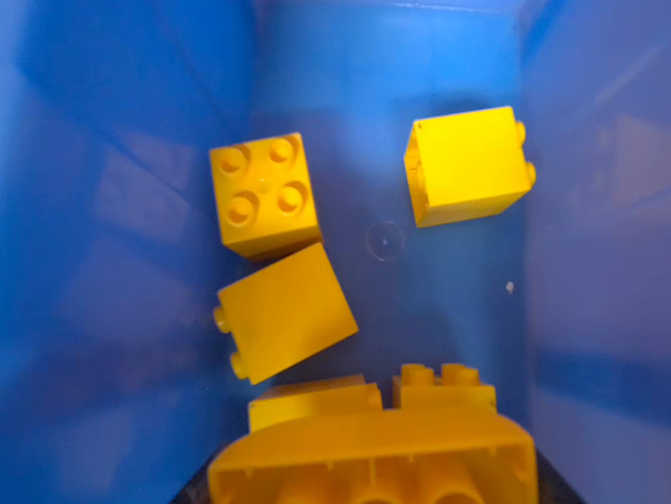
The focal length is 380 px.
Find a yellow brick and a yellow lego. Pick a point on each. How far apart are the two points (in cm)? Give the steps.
Yellow brick: at (282, 310), depth: about 12.8 cm
Yellow lego: at (267, 216), depth: about 12.7 cm
Difference across the image: about 3.0 cm
Depth difference = 12.8 - 12.7 = 0.1 cm
Total distance = sqrt(difference across the image^2 + depth difference^2) = sqrt(3.0^2 + 0.1^2) = 3.0 cm
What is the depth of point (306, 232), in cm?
13.3
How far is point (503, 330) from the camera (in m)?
0.162
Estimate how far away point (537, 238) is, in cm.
15.7
